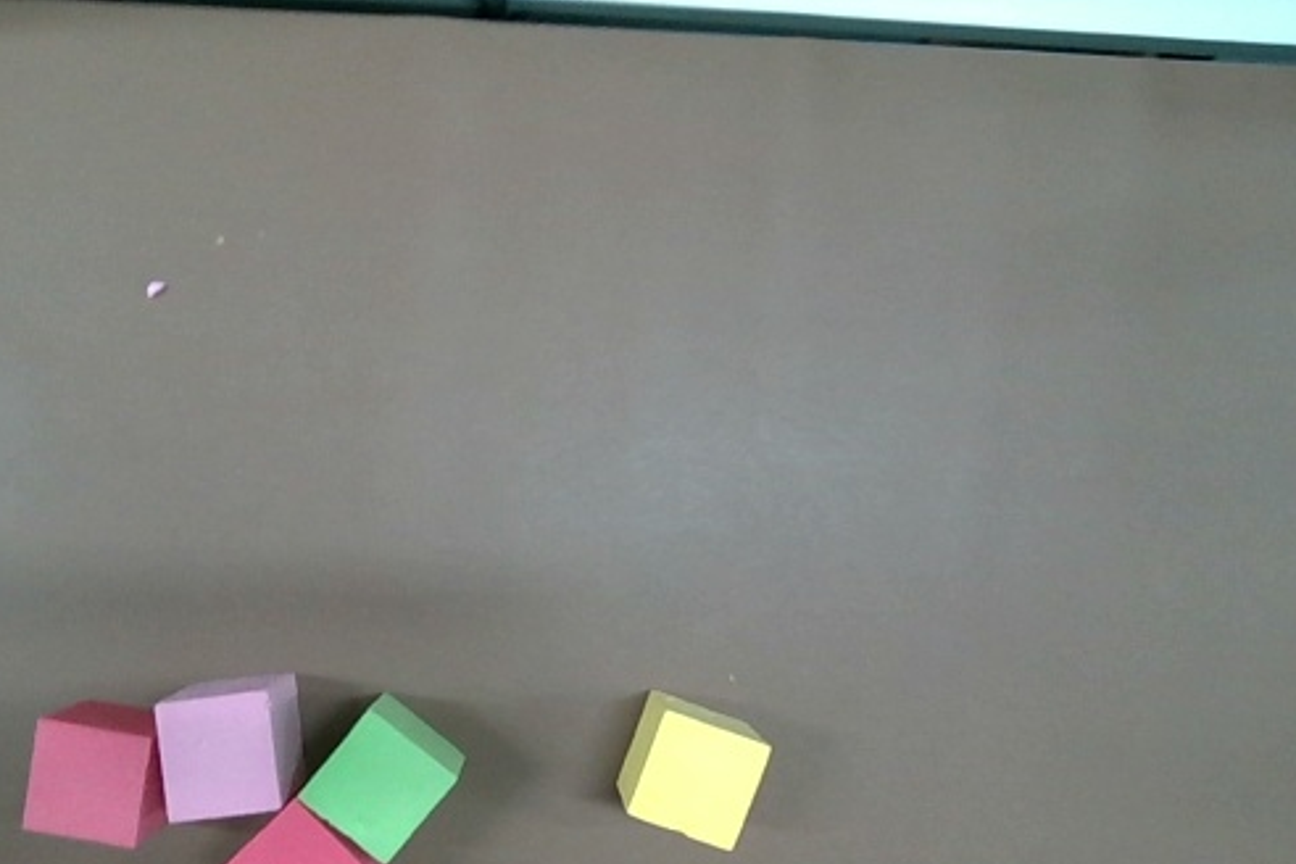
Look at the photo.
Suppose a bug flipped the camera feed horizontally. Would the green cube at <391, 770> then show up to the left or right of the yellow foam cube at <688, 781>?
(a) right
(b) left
(a)

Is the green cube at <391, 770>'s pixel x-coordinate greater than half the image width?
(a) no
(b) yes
(a)

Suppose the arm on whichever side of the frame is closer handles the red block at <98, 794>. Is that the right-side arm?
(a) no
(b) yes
(a)

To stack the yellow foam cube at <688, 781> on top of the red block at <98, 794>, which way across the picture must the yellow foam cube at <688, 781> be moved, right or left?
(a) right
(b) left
(b)

